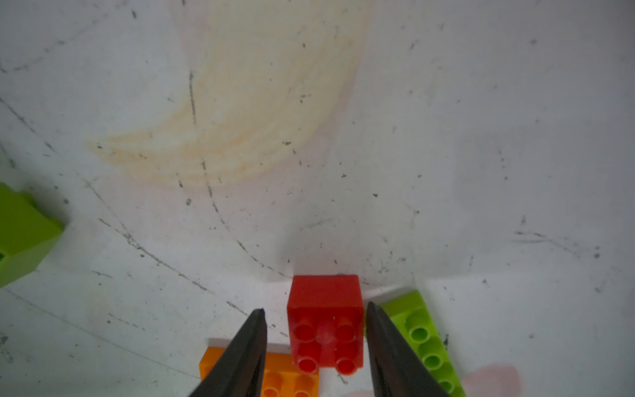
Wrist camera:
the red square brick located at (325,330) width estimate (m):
0.03
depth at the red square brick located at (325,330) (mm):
90
